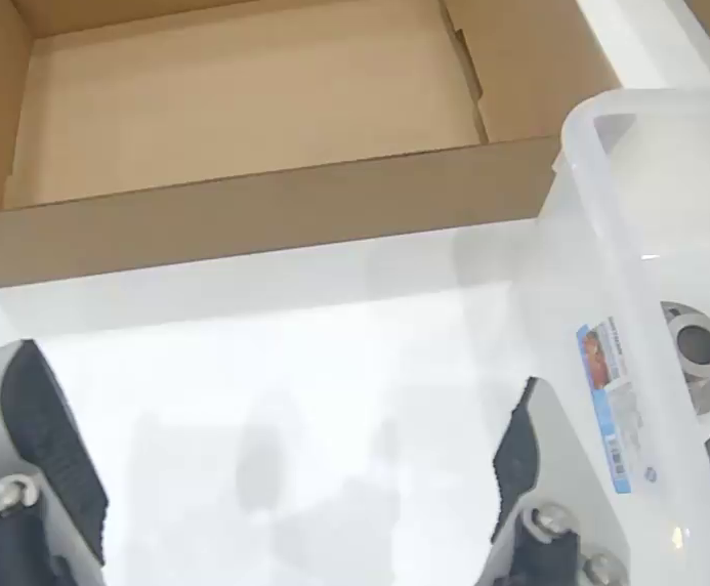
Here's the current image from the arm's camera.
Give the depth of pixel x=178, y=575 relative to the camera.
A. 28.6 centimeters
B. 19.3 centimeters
B
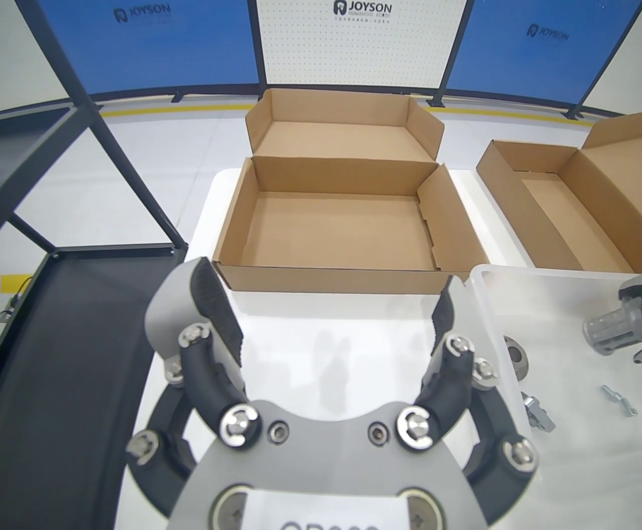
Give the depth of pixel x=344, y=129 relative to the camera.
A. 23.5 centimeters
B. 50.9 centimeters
B
